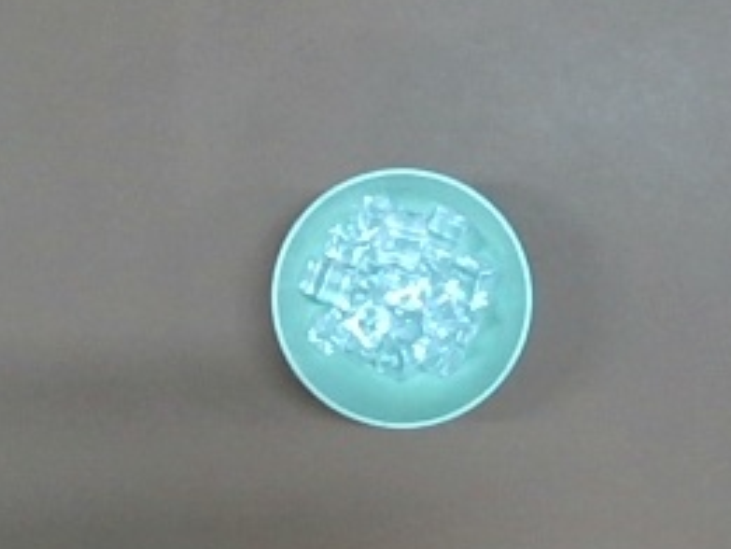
> what depth is the bowl at (511, 351) at
[1] 56.9 cm
[2] 35.4 cm
[1]
> How far is the point at (312, 18) from where the picture was taken?
[1] 60.7 cm
[2] 115.0 cm
[1]
> Give me the direct distance from the point at (147, 169) to the bowl at (511, 351).
[1] 22.5 cm
[2] 92.2 cm
[3] 45.6 cm
[1]
> the depth at the point at (331, 354)?
[1] 36.9 cm
[2] 59.2 cm
[3] 23.0 cm
[4] 14.4 cm
[2]
> I'm wondering how far the point at (331, 354) is from the point at (312, 18).
[1] 18.3 cm
[2] 9.2 cm
[1]
> In three-dimensional space, how far apart are the point at (609, 368) and the point at (457, 312)?
[1] 15.8 cm
[2] 6.0 cm
[3] 9.7 cm
[4] 3.7 cm
[3]
> distance camera the point at (295, 275)
[1] 14.4 cm
[2] 116.7 cm
[3] 29.0 cm
[4] 58.2 cm
[4]
